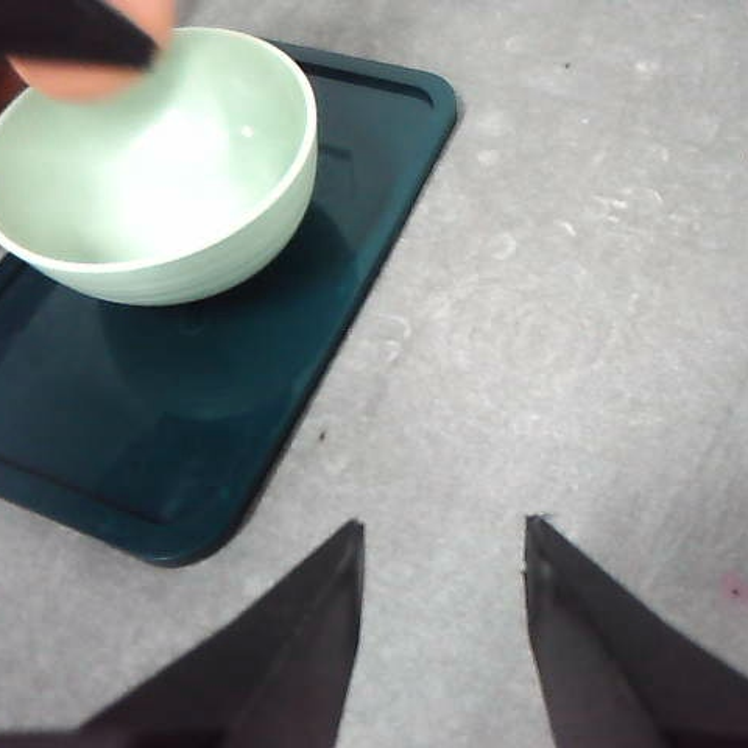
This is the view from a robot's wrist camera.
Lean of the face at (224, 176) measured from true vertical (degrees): 61 deg
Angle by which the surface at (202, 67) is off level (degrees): 60 deg
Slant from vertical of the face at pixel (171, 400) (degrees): 89 deg
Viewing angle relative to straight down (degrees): 31 deg
